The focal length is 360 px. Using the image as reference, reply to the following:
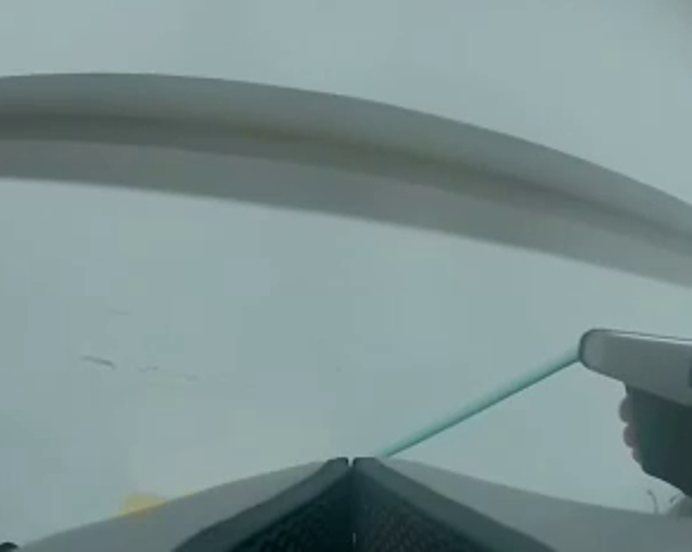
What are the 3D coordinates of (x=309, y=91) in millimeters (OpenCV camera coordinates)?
(-60, -309, 560)

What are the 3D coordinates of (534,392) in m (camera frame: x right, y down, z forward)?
(0.428, 0.261, 0.734)

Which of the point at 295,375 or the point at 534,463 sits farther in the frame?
the point at 534,463

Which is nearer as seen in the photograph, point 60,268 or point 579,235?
point 60,268

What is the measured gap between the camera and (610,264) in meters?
0.815

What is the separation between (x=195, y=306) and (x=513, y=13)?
3.058 feet

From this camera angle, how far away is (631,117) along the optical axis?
68.7cm

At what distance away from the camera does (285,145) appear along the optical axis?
710mm

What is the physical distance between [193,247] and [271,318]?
8.03 inches

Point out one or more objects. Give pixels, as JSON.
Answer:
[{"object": "straw", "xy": [479, 403]}]

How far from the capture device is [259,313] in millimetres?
654

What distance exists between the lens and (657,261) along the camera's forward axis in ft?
2.811

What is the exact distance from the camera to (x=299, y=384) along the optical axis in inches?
25.46

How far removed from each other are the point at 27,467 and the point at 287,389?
0.581 metres

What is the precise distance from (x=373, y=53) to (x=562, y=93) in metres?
0.414

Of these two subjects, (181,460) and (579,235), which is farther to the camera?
(579,235)

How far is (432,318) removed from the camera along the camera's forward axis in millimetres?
709

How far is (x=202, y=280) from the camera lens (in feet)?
2.117
